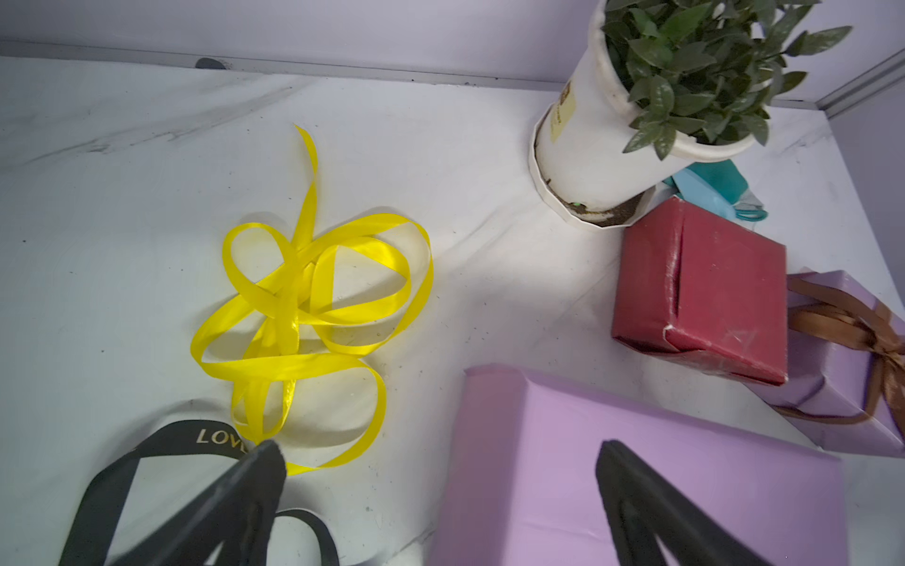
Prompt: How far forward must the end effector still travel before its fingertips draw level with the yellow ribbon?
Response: 18.9 cm

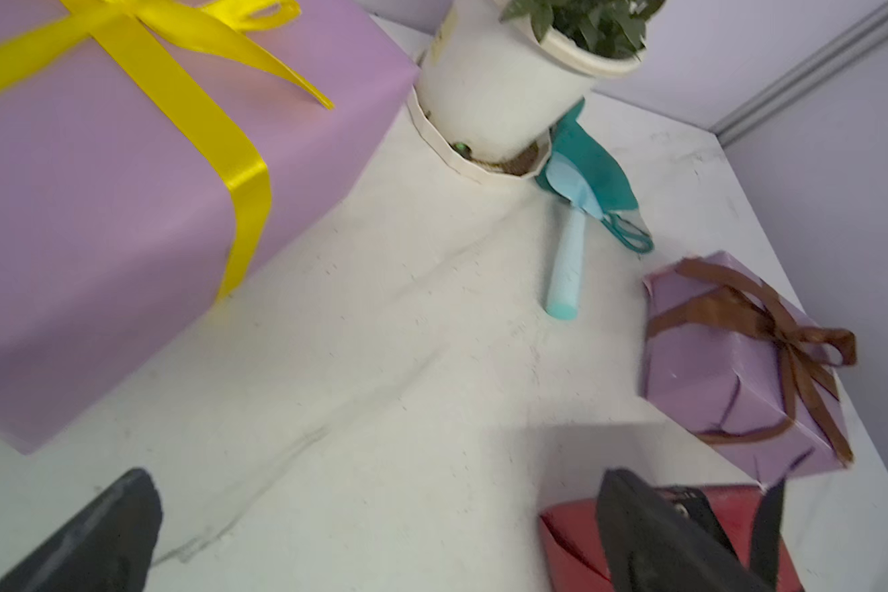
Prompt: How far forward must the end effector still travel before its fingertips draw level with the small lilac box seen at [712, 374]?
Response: 20.6 cm

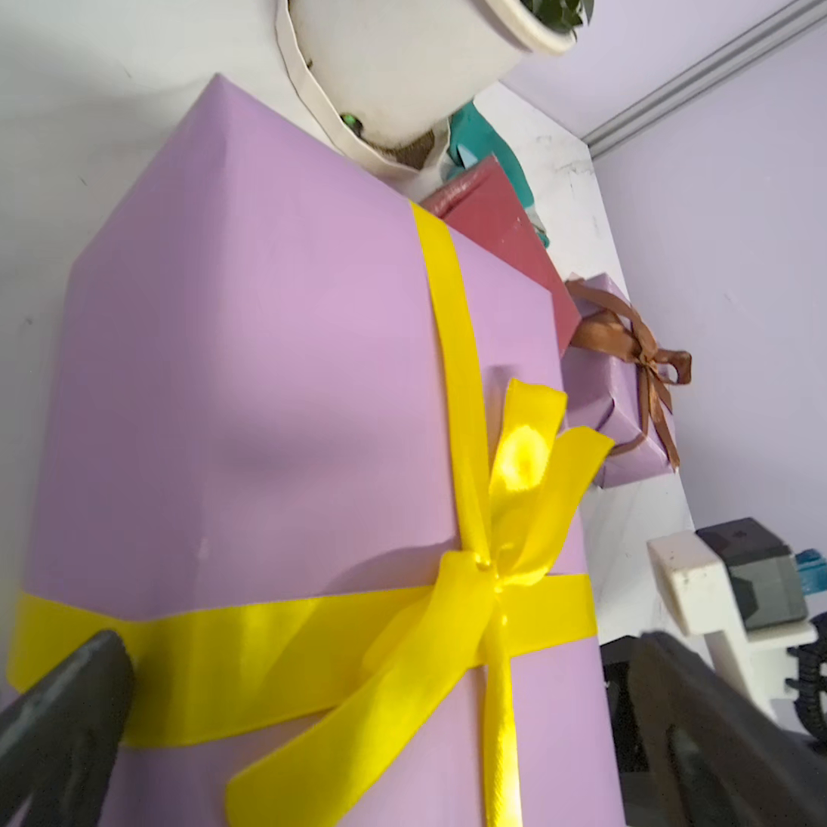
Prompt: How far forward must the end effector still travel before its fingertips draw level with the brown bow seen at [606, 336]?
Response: 31.8 cm

